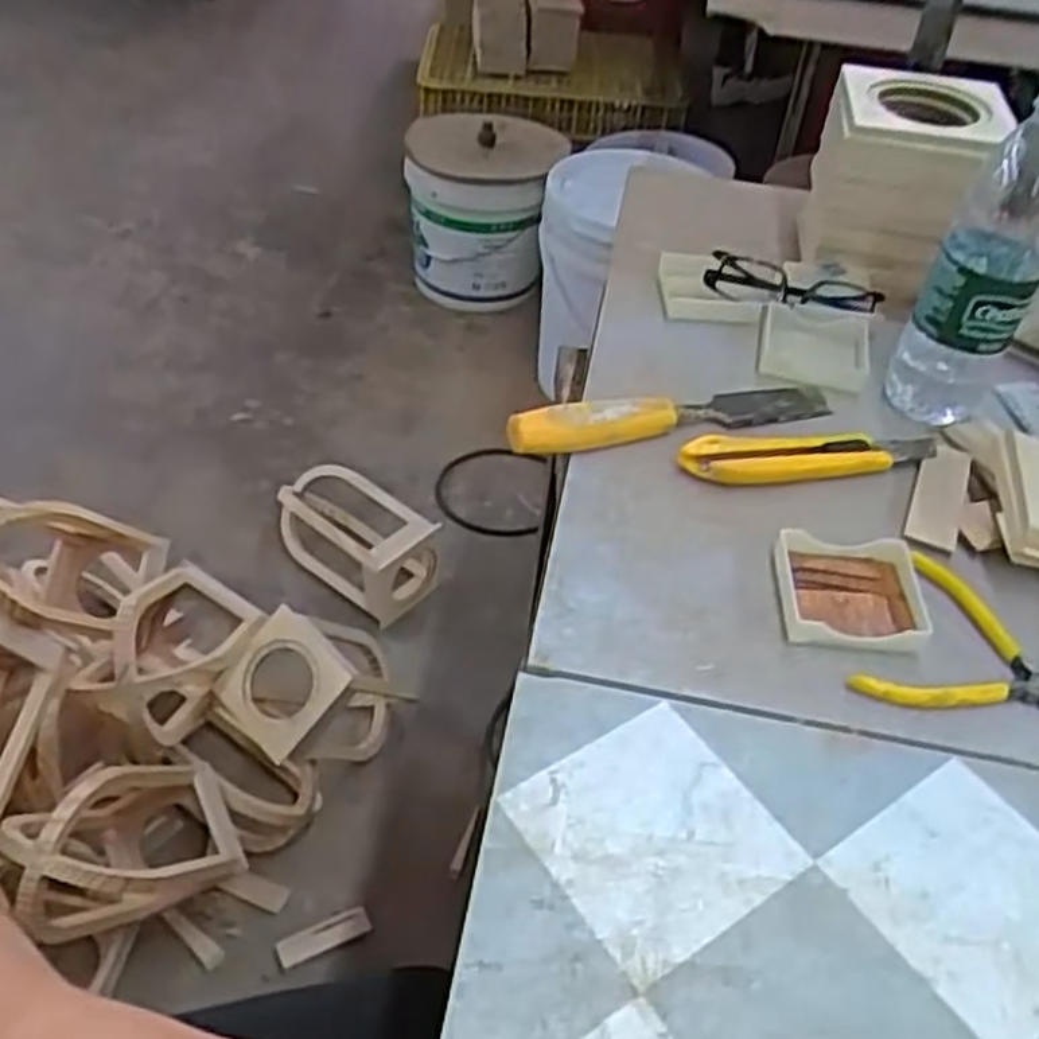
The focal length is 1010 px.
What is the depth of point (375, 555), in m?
1.445
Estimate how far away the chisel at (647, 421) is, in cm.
66.5
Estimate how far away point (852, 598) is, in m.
0.571
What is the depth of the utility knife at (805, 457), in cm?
65.0
